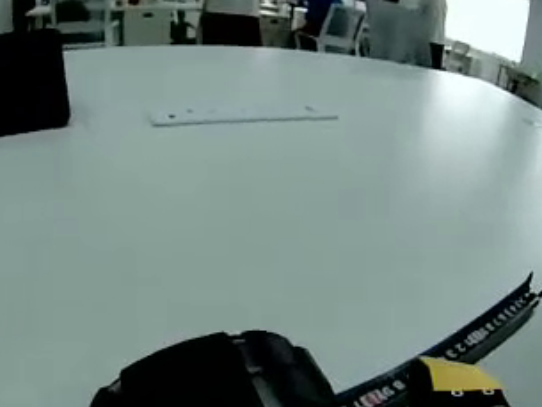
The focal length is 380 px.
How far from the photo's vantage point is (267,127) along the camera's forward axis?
1.648ft

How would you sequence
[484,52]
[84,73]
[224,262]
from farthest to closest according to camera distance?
1. [484,52]
2. [84,73]
3. [224,262]

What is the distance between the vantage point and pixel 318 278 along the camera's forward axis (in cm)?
26.8

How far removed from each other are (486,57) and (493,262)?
5762 millimetres

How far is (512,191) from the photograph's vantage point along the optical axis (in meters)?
0.472

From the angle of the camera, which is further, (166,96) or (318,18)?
(318,18)

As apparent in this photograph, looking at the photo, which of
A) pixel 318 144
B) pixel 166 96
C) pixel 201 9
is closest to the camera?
pixel 318 144

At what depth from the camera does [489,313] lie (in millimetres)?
256

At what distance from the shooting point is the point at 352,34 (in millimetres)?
2909

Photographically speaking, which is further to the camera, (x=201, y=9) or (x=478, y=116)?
(x=201, y=9)

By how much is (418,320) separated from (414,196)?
0.613 feet

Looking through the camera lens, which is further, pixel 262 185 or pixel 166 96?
pixel 166 96

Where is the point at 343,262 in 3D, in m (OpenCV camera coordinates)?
(0.057, 0.045, 0.287)

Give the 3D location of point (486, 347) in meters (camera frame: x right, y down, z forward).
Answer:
(0.159, 0.103, 0.226)

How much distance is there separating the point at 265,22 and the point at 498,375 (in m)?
3.658

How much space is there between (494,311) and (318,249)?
0.522 feet

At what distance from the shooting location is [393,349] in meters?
0.221

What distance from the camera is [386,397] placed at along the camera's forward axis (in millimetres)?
187

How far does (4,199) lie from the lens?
271mm

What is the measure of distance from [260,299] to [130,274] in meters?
0.088

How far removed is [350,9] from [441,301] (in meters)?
3.067

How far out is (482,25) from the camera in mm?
4700

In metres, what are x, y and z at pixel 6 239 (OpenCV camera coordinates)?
(-0.197, 0.030, 0.234)
